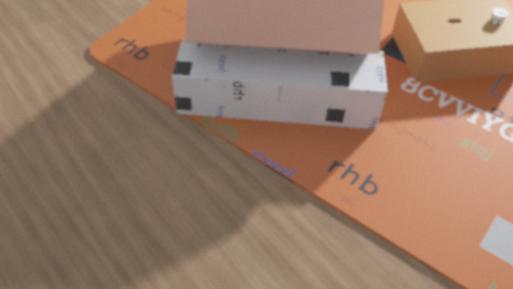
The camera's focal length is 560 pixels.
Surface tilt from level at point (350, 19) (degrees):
53
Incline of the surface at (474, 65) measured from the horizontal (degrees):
90
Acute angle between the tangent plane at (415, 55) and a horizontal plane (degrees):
90
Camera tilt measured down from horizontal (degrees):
51
